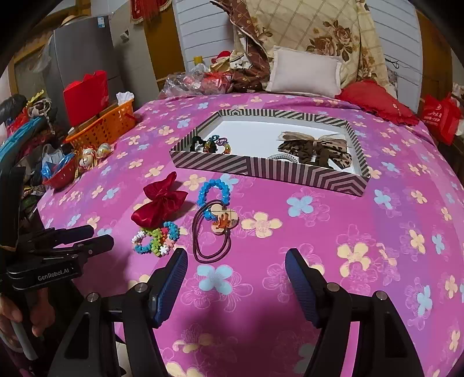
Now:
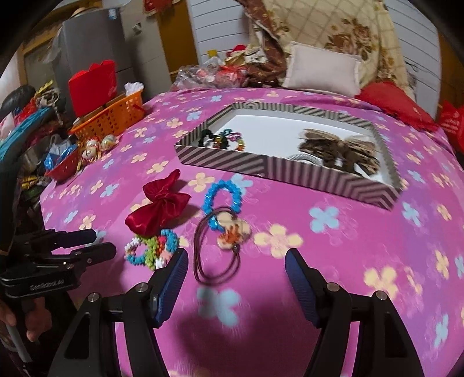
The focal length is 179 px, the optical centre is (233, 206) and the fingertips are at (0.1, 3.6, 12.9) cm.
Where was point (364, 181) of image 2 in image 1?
[334, 172]
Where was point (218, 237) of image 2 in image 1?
[212, 224]
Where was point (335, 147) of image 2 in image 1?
[310, 146]
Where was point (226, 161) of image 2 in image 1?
[215, 163]
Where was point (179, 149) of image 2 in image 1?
[174, 154]
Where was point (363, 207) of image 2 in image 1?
[335, 194]
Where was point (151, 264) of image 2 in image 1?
[157, 250]
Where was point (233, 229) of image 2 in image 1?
[224, 217]
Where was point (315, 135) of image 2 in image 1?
[292, 137]
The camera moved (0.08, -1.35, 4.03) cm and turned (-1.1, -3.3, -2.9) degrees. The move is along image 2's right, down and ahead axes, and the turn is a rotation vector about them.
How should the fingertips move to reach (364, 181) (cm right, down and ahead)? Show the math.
In image 1: (334, 172)
Lens distortion: too large to triangulate
Depth by eye ≈ 16.0 cm
Right of the camera ≈ 14.6 cm
Down from the camera ≈ -2.8 cm
From the fingertips = (right, down, depth) − fingertips = (14.6, -2.8, 16.0) − (0.1, 3.6, 12.9) = (14.5, -6.4, 3.1) cm
Between the fingers? no
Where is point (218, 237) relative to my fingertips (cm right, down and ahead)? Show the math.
In image 1: (212, 224)
Lens distortion: small
With the camera's turn undone = (212, 224) rotated by (1.1, 3.3, 2.9) degrees = (222, 220)
Parallax in y = 220 − 237 = -17 px
Pixels from centre = 220 − 206 = 14 px
Depth = (focal length × move down − pixels from centre × move ahead) / parallax = (179 × (-1.35) − 14 × 4.03) / (-17) = (-241.65 − 56.42) / (-17) = -298.07 / (-17) = 17.5 cm
Right of the camera ≈ -1.5 cm
Down from the camera ≈ 3.2 cm
From the fingertips = (right, down, depth) − fingertips = (-1.5, 3.2, 17.5) − (0.1, 3.6, 12.9) = (-1.6, -0.4, 4.6) cm
Between the fingers? no
